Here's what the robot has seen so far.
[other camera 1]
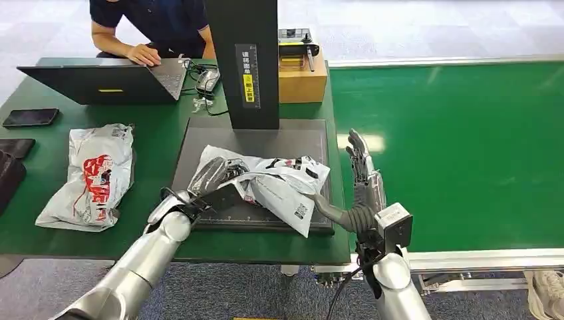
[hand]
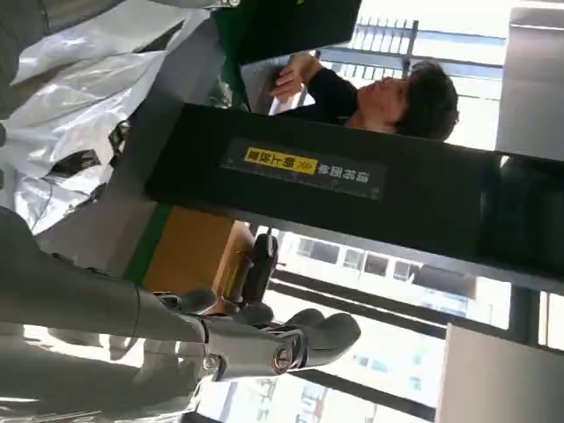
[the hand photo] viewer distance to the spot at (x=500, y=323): 2.89 meters
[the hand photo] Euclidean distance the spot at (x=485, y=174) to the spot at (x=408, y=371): 2.82 meters
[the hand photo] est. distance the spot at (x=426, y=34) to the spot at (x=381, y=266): 2.60 meters
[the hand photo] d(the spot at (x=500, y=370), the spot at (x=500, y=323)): 0.49 meters
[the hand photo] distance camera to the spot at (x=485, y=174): 0.45 meters
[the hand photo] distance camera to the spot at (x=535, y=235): 0.42 meters
